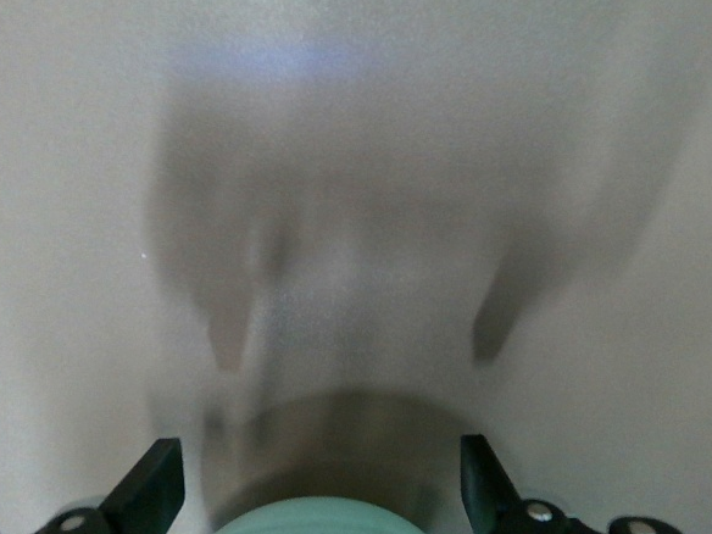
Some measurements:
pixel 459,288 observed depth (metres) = 0.155
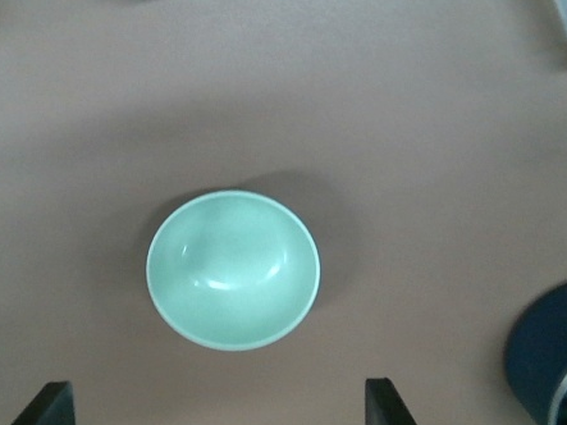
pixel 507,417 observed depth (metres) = 0.509
